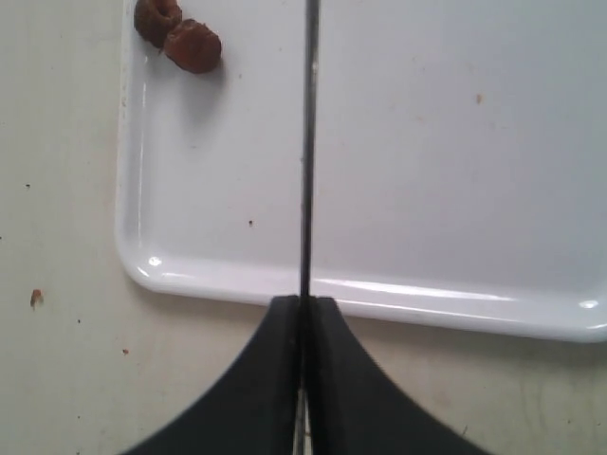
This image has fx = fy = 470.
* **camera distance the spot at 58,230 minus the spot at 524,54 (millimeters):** 69
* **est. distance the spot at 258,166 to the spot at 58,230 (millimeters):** 132
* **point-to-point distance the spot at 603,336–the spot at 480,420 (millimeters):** 65
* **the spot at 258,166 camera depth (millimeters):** 245
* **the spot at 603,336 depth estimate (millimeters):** 198
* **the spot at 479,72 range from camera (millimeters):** 216
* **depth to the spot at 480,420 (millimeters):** 217
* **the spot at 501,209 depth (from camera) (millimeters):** 214
